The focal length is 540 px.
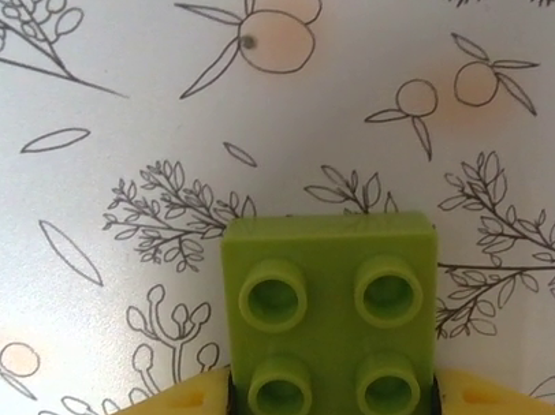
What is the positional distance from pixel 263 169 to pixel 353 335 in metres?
0.029

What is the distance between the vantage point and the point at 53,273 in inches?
3.61

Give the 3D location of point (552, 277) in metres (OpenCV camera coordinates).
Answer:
(0.046, 0.012, 0.086)

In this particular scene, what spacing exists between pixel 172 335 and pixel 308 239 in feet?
0.107

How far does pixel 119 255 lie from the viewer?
90mm

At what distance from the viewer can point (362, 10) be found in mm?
76

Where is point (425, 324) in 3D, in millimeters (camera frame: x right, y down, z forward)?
(22, 18, 79)

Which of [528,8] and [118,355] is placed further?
[118,355]

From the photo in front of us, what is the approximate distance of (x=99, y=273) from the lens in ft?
0.299

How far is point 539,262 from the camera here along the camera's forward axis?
0.085 metres

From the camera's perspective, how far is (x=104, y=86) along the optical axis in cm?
8.2

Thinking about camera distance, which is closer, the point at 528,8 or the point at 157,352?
the point at 528,8

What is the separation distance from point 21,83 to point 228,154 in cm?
3.2

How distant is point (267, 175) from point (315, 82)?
0.053 ft

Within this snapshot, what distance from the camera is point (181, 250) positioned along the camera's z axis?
0.089 m

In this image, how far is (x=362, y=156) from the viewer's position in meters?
0.082

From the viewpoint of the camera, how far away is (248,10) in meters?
0.077

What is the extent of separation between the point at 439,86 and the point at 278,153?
0.087 ft

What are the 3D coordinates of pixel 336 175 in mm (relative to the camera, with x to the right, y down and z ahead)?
(9, -5, 83)
